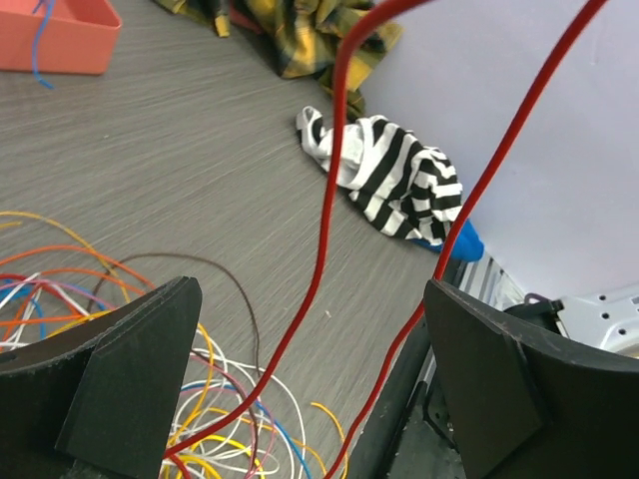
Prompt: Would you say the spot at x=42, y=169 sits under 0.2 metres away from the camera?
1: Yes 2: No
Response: 2

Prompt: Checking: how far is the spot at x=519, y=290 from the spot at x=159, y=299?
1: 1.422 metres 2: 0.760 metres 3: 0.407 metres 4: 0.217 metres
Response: 2

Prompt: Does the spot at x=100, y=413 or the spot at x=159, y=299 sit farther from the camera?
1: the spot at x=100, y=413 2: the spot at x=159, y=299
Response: 2

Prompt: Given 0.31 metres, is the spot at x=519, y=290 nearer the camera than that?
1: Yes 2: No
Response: 2

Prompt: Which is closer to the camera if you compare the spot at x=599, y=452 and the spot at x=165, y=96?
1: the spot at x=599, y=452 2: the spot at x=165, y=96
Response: 1

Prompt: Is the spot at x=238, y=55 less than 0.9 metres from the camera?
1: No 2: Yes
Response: 2

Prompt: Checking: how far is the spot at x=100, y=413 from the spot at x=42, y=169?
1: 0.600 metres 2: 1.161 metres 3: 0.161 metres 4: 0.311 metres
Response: 4

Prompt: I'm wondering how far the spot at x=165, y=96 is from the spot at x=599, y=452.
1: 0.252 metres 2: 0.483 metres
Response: 2

